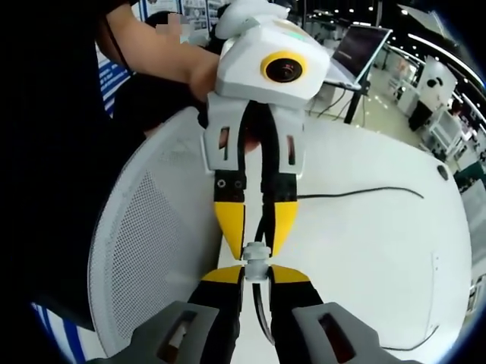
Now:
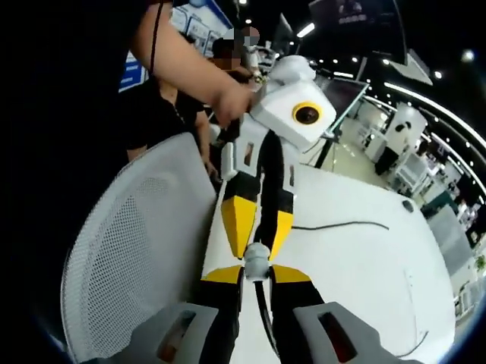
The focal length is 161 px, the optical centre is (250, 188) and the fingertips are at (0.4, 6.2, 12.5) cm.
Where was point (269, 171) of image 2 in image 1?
[266, 145]
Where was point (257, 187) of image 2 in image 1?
[243, 181]
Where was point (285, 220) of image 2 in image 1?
[286, 210]
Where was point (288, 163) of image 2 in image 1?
[284, 136]
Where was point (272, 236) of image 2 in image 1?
[272, 233]
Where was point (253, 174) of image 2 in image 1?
[233, 167]
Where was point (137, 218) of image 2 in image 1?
[153, 199]
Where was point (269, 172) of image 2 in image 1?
[266, 146]
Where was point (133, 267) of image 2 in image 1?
[155, 248]
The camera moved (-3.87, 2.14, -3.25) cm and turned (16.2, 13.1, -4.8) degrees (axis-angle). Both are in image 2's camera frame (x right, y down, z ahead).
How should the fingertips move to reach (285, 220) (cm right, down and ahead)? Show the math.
Same point in image 1: (286, 210)
Lens distortion: small
Without the rotation = (286, 210) rotated by (-16.2, -13.1, 4.8) degrees = (246, 260)
Disparity in y = 260 - 220 = 40 px
Pixels from centre = 260 - 188 = 72 px
Depth = (focal length × move down - pixels from centre × move ahead) / disparity = (161 × 2.14 - 72 × (-3.25)) / 40 = (344.54 - (-234)) / 40 = 578.54 / 40 = 14.5 cm
Right of the camera ≈ 3.3 cm
Down from the camera ≈ 3.0 cm
Offset = (right, down, depth) - fingertips = (3.3, 3.0, 14.5) - (0.4, 6.2, 12.5) = (2.9, -3.2, 2.0) cm
Would the fingertips close on that exact spot? no
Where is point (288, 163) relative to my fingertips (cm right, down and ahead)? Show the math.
Same point in image 1: (284, 136)
Lens distortion: small
Without the rotation = (284, 136) rotated by (-16.2, -13.1, 4.8) degrees = (248, 185)
Disparity in x = 248 - 288 = -40 px
Pixels from centre = 248 - 250 = -2 px
Depth = (focal length × move right - pixels from centre × move ahead) / disparity = (161 × (-3.87) - (-2) × (-3.25)) / (-40) = (-623.07 - 6.5) / (-40) = -629.57 / (-40) = 15.7 cm
Right of the camera = (x - centre x) × depth / focal length = (288 - 250) × 15.7 / 161 = 3.7 cm
Down from the camera = (y - centre y) × depth / focal length = (163 - 188) × 15.7 / 161 = -2.4 cm
Offset = (right, down, depth) - fingertips = (3.7, -2.4, 15.7) - (0.4, 6.2, 12.5) = (3.3, -8.6, 3.2) cm
Would the fingertips close on that exact spot? no
